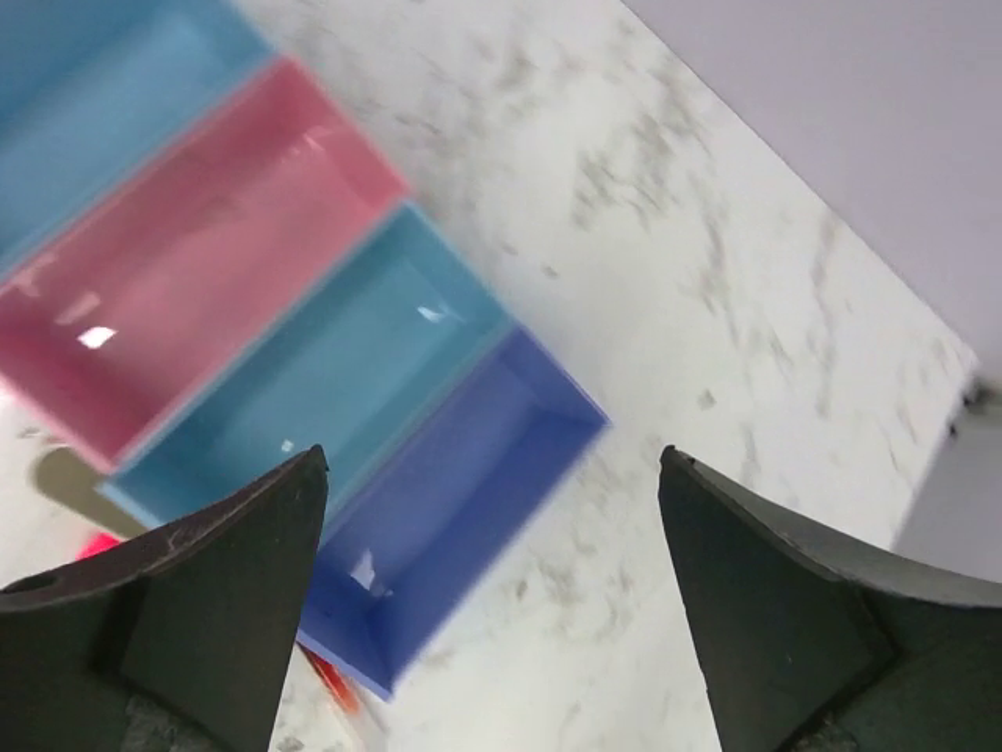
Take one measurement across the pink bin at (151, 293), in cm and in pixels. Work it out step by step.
Real span ≈ 16.5 cm
Edge pixels: (30, 402), (344, 116)
Span in pixels = √((344 - 30)² + (402 - 116)²) = 425 px
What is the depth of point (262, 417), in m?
0.315
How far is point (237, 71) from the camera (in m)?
0.298
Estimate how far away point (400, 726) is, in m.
0.350
